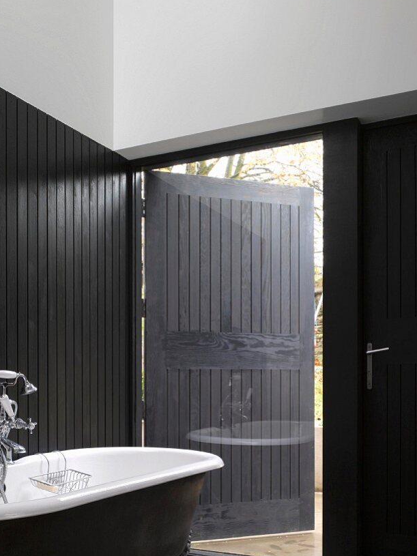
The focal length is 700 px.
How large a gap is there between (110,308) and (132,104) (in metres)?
1.14

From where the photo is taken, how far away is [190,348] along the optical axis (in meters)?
3.82

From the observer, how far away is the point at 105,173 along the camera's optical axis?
383 cm

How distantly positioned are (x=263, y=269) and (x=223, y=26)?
4.16 feet

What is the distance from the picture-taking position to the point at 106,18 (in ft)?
12.9

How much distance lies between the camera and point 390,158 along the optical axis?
342 centimetres

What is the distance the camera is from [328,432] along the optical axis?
3.36 m

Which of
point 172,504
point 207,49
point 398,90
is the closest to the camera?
point 172,504

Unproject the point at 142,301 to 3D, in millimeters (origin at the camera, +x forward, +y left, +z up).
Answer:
(3969, 377, -136)

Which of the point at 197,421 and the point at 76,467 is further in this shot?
the point at 197,421

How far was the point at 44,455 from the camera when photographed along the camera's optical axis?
2.98 metres

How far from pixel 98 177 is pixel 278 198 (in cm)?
97

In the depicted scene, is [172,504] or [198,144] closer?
[172,504]

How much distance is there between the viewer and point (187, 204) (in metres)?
3.91

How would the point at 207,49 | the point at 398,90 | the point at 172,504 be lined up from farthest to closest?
1. the point at 207,49
2. the point at 398,90
3. the point at 172,504

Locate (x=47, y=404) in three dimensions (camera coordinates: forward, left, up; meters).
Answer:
(3.22, 0.75, -0.59)

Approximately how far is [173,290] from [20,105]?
1.29 metres

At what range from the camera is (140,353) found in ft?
12.9

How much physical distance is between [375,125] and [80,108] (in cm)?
151

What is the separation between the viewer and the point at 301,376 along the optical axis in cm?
357

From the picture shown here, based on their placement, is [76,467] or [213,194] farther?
[213,194]

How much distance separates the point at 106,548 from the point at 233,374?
1.52 metres

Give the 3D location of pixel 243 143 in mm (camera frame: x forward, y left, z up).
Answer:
(3783, -187, 723)
